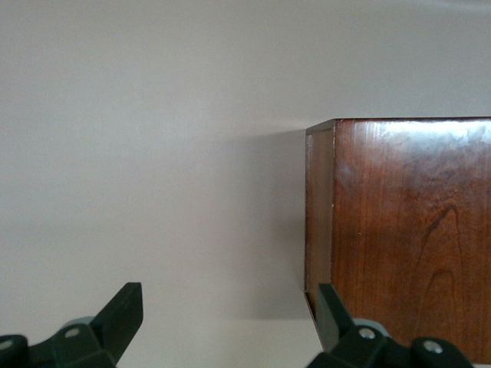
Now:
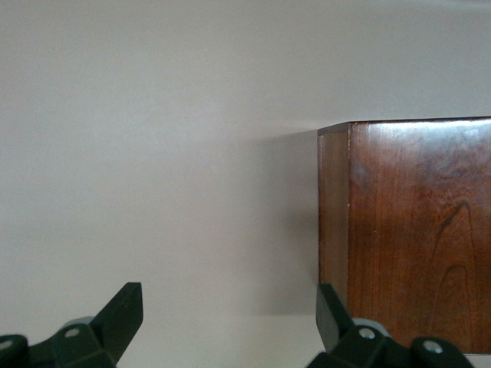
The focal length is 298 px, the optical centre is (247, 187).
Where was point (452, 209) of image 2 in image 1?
[439, 212]
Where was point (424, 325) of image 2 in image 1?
[409, 332]
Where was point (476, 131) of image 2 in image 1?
[465, 132]
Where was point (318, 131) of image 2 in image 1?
[306, 130]
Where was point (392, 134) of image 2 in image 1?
[378, 133]
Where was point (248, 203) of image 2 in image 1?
[234, 203]
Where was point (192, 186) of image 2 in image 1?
[176, 184]
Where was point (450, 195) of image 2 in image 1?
[438, 197]
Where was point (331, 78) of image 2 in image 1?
[321, 77]
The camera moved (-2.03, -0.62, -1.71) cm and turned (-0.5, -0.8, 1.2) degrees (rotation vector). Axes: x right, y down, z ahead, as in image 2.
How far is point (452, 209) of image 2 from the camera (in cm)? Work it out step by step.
Match in image 1: (439, 212)
Lens distortion: small
Without the rotation = (439, 212) rotated by (0.5, 0.8, -1.2) degrees = (445, 205)
Parallax in x = 445 − 452 = -7 px, too small to triangulate
Depth ≈ 40.5 cm
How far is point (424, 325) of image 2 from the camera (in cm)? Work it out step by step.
Match in image 1: (409, 332)
Lens distortion: small
Without the rotation = (409, 332) rotated by (0.5, 0.8, -1.2) degrees = (417, 326)
Parallax in x = 417 − 424 = -7 px, too small to triangulate
Depth ≈ 43.0 cm
